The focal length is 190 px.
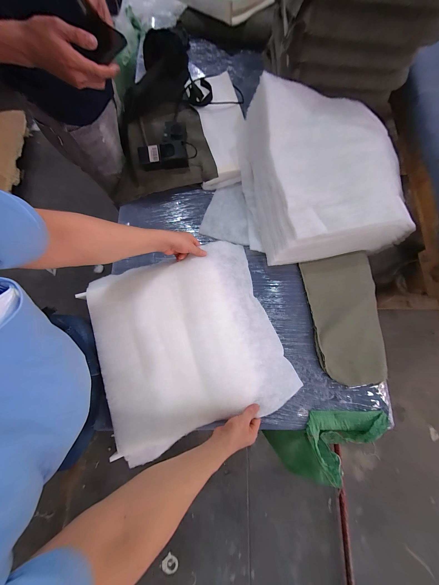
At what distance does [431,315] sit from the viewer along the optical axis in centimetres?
126.5

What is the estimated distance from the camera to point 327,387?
57.5 cm

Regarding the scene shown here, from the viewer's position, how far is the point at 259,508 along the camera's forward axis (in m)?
1.081

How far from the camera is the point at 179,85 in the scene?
2.228 feet

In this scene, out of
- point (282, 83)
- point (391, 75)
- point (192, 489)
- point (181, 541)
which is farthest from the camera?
point (181, 541)

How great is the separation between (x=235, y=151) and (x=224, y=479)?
1.533 meters

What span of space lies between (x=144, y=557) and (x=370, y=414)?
0.623 metres

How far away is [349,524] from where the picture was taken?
990 mm

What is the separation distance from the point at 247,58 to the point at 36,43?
0.927m

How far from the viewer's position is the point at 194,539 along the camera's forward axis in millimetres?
969

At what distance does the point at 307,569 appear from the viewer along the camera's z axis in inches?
37.55

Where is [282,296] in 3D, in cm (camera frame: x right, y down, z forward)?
(21.2, 1.5, 64.3)

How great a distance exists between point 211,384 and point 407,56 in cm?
112.2

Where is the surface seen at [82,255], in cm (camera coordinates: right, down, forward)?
(-26.5, -7.2, 36.8)

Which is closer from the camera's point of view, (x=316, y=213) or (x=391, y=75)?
(x=316, y=213)

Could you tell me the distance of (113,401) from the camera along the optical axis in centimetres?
49.8

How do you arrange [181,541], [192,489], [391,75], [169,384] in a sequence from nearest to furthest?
[192,489]
[169,384]
[391,75]
[181,541]

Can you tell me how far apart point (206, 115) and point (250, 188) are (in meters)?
0.335

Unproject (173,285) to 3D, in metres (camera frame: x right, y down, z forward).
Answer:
(-0.137, -0.021, 0.569)

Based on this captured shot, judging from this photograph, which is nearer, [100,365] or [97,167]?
[100,365]

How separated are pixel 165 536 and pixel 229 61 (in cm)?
153.0

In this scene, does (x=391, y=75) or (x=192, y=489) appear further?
(x=391, y=75)

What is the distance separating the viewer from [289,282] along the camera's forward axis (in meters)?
0.655
